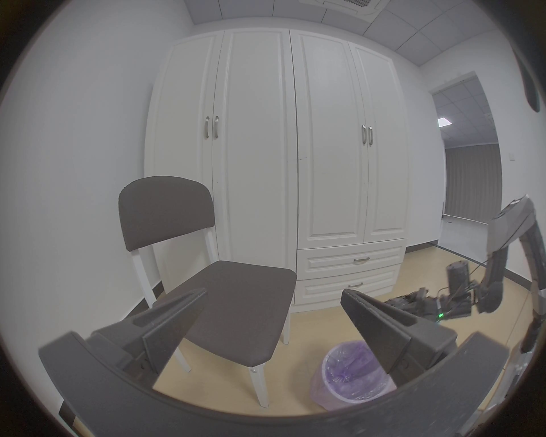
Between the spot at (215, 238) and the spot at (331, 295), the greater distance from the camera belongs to the spot at (331, 295).
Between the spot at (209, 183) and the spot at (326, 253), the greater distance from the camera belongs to the spot at (326, 253).
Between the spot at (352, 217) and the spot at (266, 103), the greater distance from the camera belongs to the spot at (352, 217).
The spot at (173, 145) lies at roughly 59.3 cm from the camera.
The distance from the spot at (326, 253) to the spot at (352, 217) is 23.7 cm.
